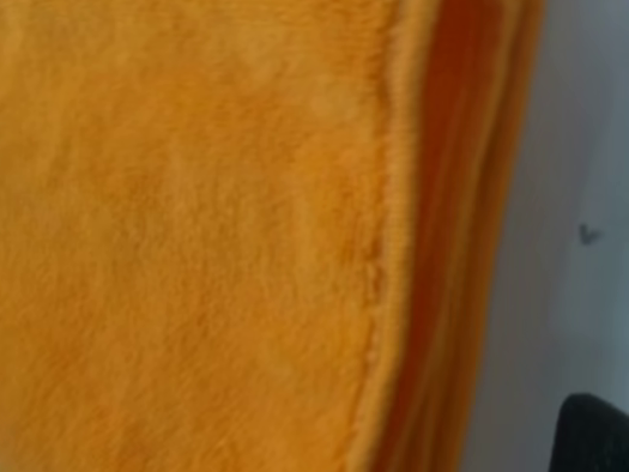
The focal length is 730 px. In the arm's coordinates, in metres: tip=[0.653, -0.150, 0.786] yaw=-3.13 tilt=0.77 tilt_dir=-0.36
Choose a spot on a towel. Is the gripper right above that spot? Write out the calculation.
Towel: pixel (186, 185)
Where the gripper would land: (338, 381)
Offset right in the image ≈ -0.047 m
Offset up in the image ≈ 0.035 m
Image right, in the arm's axes = (cos(yaw), sin(yaw)) = (cos(-3.13), sin(-3.13)) = (-1.000, -0.012)
Image up, in the arm's axes = (-sin(yaw), cos(yaw)) = (0.012, -1.000)
Move = offset right × image right + offset up × image up = -0.047 × (-1.000, -0.012) + 0.035 × (0.012, -1.000) = (0.047, -0.034) m
New position = tip + move = (0.653, -0.150) + (0.047, -0.034) = (0.700, -0.184) m
Length of the move = √(0.047² + (-0.034)²) = 0.058 m
Lined up (within 0.02 m)? 0.058 ≥ 0.02, so no
